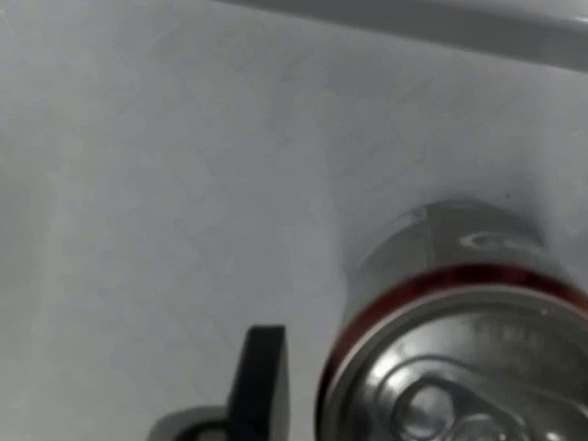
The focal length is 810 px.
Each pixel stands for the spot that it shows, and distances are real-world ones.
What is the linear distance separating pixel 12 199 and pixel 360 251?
10.1cm

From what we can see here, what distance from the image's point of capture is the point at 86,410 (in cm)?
24.8

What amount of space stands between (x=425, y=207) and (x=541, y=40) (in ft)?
0.172

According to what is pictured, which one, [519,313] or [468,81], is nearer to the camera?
[519,313]

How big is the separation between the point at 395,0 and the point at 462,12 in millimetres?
17

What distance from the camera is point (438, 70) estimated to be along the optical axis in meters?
0.220

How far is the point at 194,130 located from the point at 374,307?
104 mm

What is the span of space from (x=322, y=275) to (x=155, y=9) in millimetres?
86

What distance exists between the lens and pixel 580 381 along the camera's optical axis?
13.7cm

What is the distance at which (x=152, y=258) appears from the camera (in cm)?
23.8

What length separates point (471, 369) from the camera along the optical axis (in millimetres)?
140

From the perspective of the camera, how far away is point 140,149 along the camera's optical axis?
234 mm

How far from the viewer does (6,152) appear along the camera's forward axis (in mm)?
240

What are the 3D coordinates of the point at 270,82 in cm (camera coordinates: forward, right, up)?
(22.7, -0.6, 3.8)

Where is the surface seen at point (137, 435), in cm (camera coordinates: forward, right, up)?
(24.7, -4.7, -6.5)

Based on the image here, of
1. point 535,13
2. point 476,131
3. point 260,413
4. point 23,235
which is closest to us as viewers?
point 260,413

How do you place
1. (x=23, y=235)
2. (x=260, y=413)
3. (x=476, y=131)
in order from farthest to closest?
(x=23, y=235) → (x=476, y=131) → (x=260, y=413)

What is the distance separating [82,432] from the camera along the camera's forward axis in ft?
0.816

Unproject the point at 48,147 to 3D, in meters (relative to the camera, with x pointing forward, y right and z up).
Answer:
(0.238, -0.069, 0.020)

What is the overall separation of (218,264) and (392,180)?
55mm

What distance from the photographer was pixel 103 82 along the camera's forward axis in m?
0.233

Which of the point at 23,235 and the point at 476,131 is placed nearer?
the point at 476,131

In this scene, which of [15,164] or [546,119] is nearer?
[546,119]
